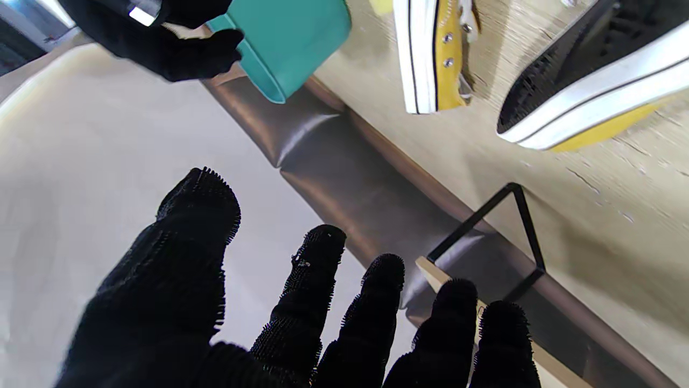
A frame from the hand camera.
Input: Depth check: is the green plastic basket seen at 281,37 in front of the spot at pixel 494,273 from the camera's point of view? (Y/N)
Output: Y
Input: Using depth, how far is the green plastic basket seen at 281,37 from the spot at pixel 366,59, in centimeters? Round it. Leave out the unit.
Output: 16
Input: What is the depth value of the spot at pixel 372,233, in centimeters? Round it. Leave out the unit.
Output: 58
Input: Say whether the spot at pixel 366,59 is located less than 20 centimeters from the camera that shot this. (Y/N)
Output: N
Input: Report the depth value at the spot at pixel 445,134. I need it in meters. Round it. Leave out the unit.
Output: 0.44
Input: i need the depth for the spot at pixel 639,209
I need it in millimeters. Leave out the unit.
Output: 259
